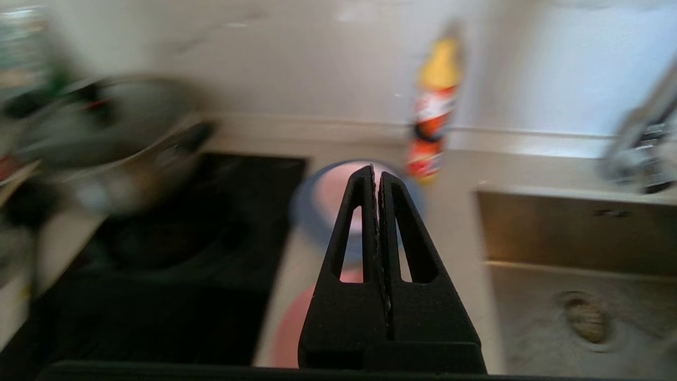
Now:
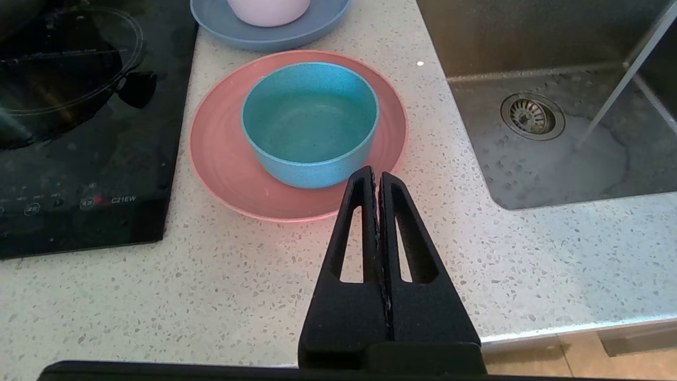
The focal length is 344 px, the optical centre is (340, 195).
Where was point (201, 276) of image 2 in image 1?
out of view
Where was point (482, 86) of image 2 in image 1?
[539, 276]
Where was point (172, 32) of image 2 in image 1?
[275, 221]
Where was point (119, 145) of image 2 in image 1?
[217, 328]
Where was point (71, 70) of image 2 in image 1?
[195, 243]
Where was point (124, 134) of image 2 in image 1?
[222, 318]
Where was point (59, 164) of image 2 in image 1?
[171, 335]
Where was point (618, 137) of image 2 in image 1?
out of view
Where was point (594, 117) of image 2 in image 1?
[660, 338]
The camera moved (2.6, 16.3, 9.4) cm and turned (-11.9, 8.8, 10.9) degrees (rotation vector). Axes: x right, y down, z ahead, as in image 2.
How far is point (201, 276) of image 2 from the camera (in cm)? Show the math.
Same point in image 1: out of view, so can't triangulate
Depth ≈ 28.1 cm
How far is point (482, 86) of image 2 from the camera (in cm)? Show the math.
Same point in image 1: (539, 276)
Lens distortion: small
With the camera's turn undone = (539, 276) rotated by (11.9, -8.8, -10.9) degrees = (476, 170)
Disparity in y = 170 − 86 = 84 px
Pixels from centre = 170 − 195 = -25 px
Depth = (focal length × move down − pixels from centre × move ahead) ÷ disparity = (344 × 16.3 − (-25) × 9.4) ÷ 84 = (5607.2 − (-235)) ÷ 84 = 5842.2 ÷ 84 = 69.5 cm
